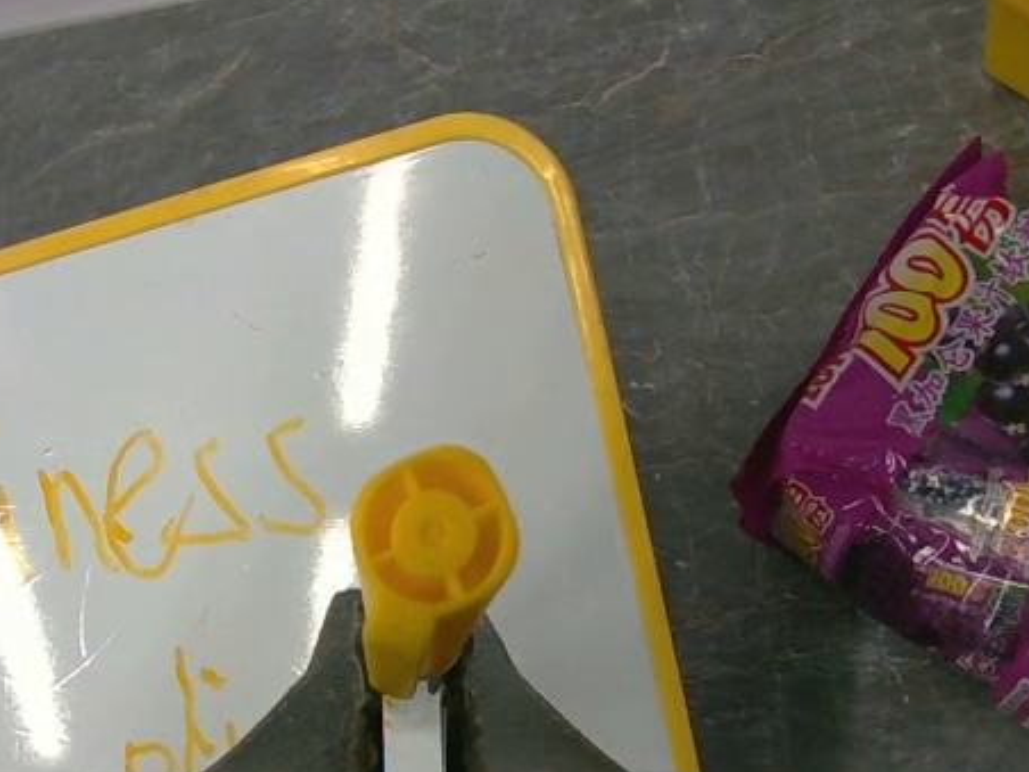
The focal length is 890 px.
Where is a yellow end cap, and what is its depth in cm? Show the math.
Pixel: (435, 552)
Opposite edges: (360, 579), (516, 561)
Apparent span = sqrt((516 - 360)^2 + (579 - 561)^2) = 157 px
True span ≈ 1.2 cm
Distance = focal length * true span / apparent span = 890 * 1.2 / 157 = 6.8 cm
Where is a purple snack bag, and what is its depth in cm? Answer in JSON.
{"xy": [1005, 488], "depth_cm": 22.8}
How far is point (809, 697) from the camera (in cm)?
28.5
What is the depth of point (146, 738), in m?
0.24
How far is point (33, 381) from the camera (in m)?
0.23
